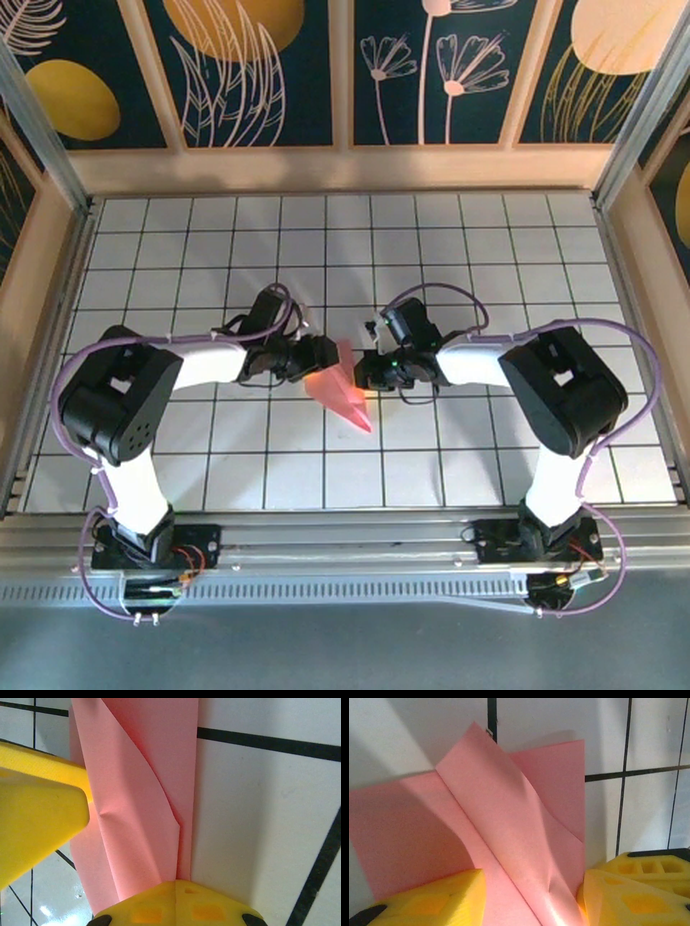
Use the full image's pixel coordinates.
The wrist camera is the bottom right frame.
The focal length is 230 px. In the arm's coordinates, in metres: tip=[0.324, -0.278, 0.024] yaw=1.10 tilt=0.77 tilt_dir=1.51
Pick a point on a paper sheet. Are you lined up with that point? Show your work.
Paper sheet: at (490, 829)
Going straight down, the gripper lands at: (525, 875)
Error right in the picture: about -0.014 m
Error up in the picture: about 0.021 m
Picture right, in the arm's axes = (cos(yaw), sin(yaw)) = (cos(1.10), sin(1.10)) = (0.454, 0.891)
Picture up, in the arm's axes = (-sin(yaw), cos(yaw)) = (-0.891, 0.454)
Move = error right * picture right + error up * picture up = -0.014 * (0.454, 0.891) + 0.021 * (-0.891, 0.454) = (-0.025, -0.003) m
New position = tip + move = (0.324, -0.278) + (-0.025, -0.003) = (0.299, -0.281) m
Length of the move = sqrt((-0.025)^2 + (-0.003)^2) = 0.025 m
Lined up (within 0.02 m)? 0.025 >= 0.02, so no
